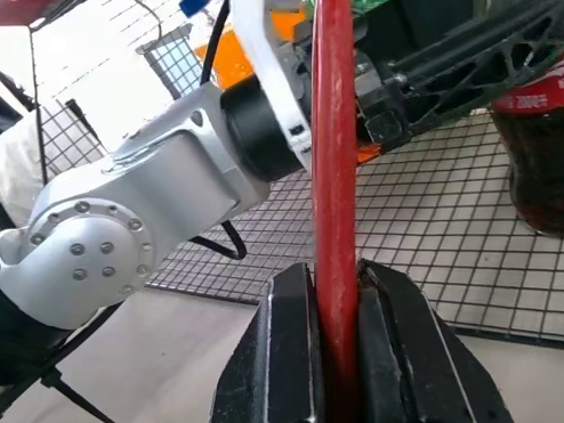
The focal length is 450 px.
Q1. Which is more close to camera, the spot at <290, 168> or the spot at <254, 340>? Answer in a sentence.
A1. The spot at <254, 340> is in front.

Q2. Camera-to-red bottle opener located at <332, 132> range? (in millimeters) Answer in a sentence.
A2. The red bottle opener located at <332, 132> sits about 72 mm away.

Q3. What is the direct line distance between the red bottle opener located at <332, 132> and the spot at <290, 168>? (in millimeters) Tell me briefly.
A3. Close to 113 mm.

Q4. If I drew a straight line from the spot at <284, 311> to the spot at <152, 309>, how long would it be? (in millimeters) Tell me briefly.
A4. 356 mm or so.

Q5. Distance of the spot at <500, 356> relative to the spot at <509, 276>? (in millimeters) Answer in a sentence.
A5. My estimate is 48 mm.

Q6. Report the point-to-point distance between the spot at <254, 340> and the spot at <408, 343>. (in millimeters) Answer in a sentence.
A6. It comes to 22 mm.

Q7. depth from camera for the spot at <152, 309>
(in millimeters) Answer in a sentence.
A7. It's 398 mm away.

